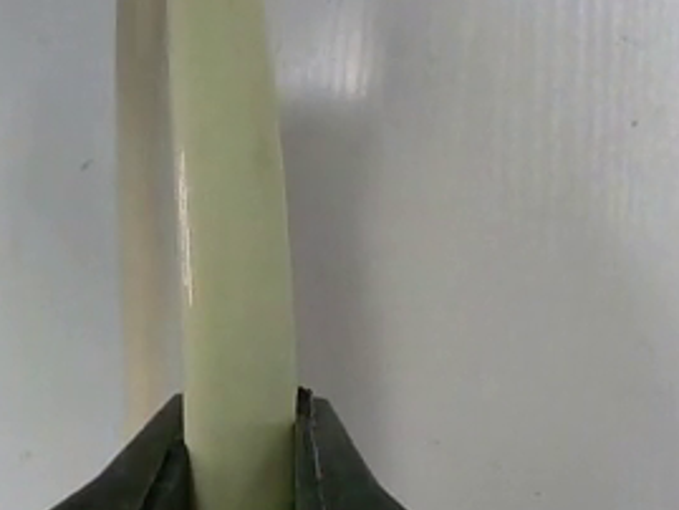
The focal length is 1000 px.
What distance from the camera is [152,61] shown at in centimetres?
24.8

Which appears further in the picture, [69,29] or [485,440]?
[69,29]

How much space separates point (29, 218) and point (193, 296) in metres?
0.252

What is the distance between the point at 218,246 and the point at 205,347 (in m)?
0.012

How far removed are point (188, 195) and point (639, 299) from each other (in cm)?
19.7

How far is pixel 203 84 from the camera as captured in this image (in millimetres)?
127

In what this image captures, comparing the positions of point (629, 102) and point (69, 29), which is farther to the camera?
point (69, 29)

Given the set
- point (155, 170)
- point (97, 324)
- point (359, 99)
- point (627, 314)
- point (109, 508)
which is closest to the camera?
point (109, 508)

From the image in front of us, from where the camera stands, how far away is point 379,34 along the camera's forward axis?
12.56 inches

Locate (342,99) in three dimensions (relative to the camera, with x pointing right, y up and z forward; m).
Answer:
(0.000, 0.049, 0.321)

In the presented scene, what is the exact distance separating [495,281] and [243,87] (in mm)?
184

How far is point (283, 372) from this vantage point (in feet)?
0.404

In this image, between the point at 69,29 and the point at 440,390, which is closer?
the point at 440,390

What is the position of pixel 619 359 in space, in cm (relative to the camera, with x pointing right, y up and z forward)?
(8.0, -3.0, 28.8)

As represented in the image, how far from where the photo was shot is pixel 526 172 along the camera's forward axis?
0.987 ft

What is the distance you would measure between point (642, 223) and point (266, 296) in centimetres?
19.3

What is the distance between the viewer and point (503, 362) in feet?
0.973

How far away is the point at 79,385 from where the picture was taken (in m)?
0.342

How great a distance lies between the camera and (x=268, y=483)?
121 millimetres

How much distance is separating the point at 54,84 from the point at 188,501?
0.897ft

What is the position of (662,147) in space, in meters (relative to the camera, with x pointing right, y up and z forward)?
(0.092, 0.030, 0.290)

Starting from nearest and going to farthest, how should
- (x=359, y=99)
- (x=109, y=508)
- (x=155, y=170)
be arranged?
1. (x=109, y=508)
2. (x=155, y=170)
3. (x=359, y=99)

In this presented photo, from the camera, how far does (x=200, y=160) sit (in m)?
0.123
